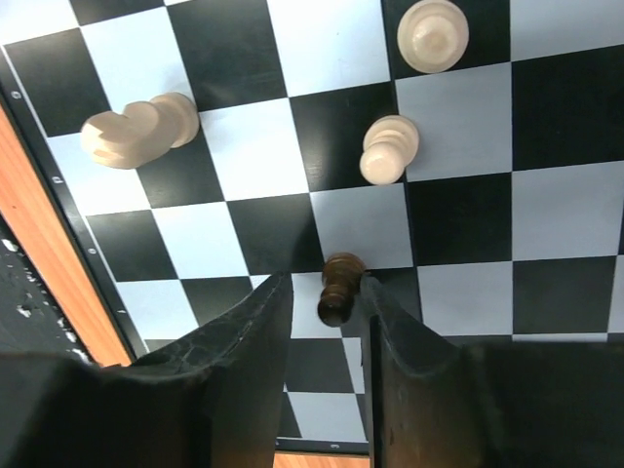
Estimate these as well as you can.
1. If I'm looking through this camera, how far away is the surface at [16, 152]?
188 millimeters
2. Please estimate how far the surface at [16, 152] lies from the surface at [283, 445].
183 millimeters
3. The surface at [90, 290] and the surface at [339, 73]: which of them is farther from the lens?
the surface at [90, 290]
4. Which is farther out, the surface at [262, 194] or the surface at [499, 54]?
the surface at [262, 194]
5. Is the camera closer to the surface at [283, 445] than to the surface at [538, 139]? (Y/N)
N
